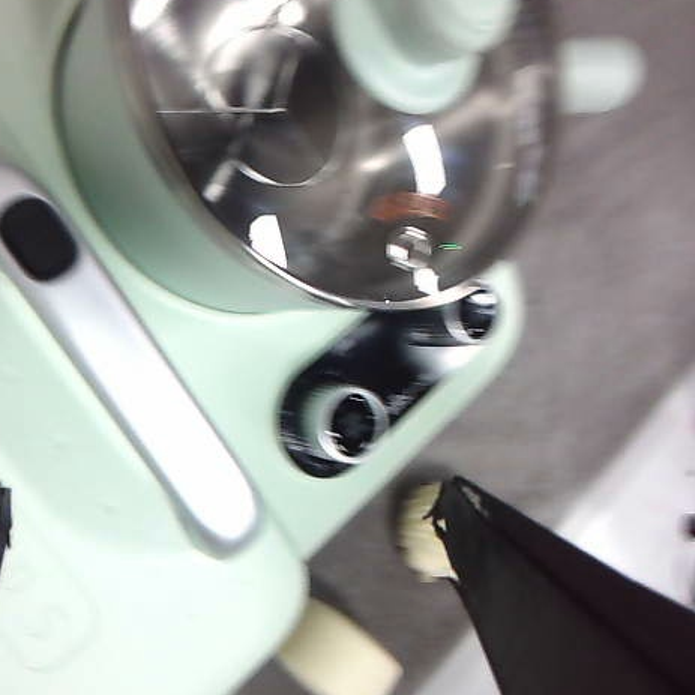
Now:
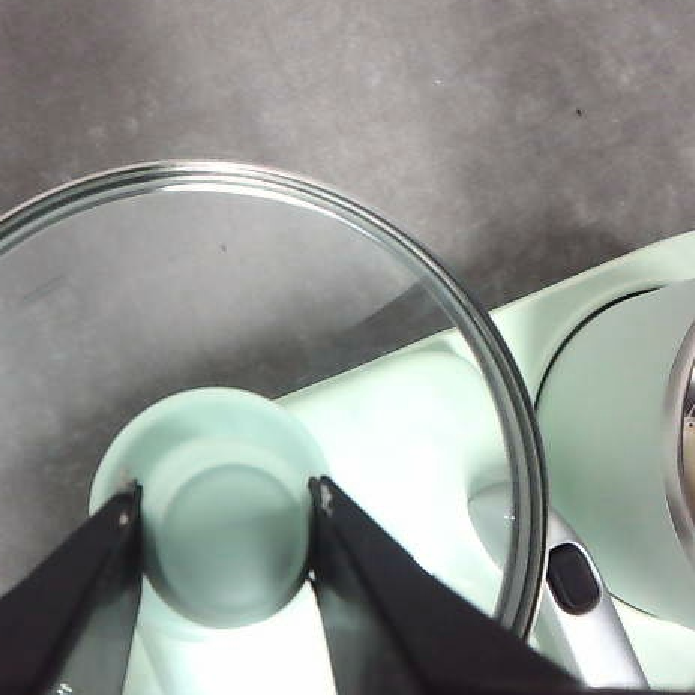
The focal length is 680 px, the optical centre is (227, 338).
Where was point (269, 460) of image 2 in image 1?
out of view
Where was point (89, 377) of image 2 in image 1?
out of view
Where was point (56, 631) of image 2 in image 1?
on the gripper
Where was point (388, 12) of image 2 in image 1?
out of view
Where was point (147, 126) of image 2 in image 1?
out of view
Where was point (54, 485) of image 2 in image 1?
out of view
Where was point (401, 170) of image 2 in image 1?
out of view
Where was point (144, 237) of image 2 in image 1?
out of view
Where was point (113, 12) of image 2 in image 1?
out of view
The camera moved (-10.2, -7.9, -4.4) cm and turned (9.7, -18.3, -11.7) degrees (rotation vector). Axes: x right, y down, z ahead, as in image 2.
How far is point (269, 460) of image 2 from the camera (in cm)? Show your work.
Match in image 1: out of view, so can't triangulate
Depth by eye ~ 11.3 cm
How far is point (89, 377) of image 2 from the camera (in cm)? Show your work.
Match in image 1: out of view, so can't triangulate
Depth by eye ~ 35.2 cm
